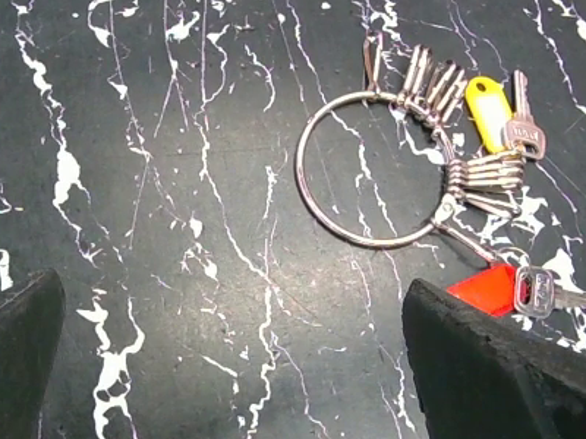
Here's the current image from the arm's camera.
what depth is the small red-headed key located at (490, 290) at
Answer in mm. ~274mm
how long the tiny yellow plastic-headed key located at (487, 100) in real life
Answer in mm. ~41mm
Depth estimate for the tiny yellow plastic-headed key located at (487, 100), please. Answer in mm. ~306mm
